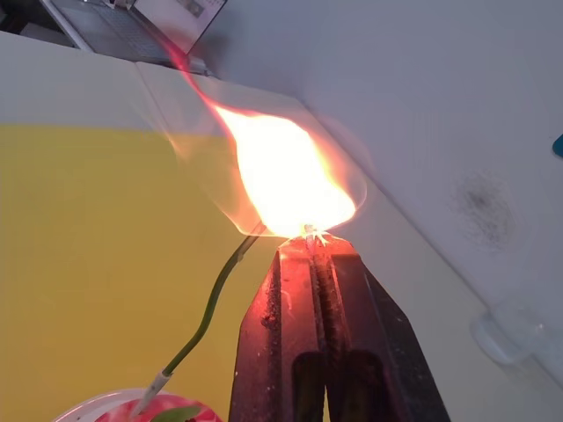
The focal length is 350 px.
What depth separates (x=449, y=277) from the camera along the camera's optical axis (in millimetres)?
531

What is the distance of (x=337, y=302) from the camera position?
69 millimetres

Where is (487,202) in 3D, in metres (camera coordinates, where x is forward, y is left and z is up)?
(0.508, -0.310, 0.014)

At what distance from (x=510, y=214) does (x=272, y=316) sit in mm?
536

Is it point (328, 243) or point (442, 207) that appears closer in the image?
point (328, 243)

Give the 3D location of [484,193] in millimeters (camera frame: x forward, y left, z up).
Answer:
(511, -306, 27)

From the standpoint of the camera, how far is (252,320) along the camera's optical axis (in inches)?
2.65

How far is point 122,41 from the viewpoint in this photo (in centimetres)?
83.9

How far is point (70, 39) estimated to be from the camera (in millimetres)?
749

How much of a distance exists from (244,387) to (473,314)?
1.722 ft

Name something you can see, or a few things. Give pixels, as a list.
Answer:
- flame (281, 176)

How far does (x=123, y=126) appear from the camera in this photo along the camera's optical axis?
40.7cm

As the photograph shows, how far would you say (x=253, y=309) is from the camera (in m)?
0.07

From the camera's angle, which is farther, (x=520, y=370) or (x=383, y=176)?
(x=383, y=176)

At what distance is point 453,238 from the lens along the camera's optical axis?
54.7 centimetres

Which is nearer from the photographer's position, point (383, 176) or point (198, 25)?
point (383, 176)

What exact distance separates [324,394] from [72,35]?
937 millimetres
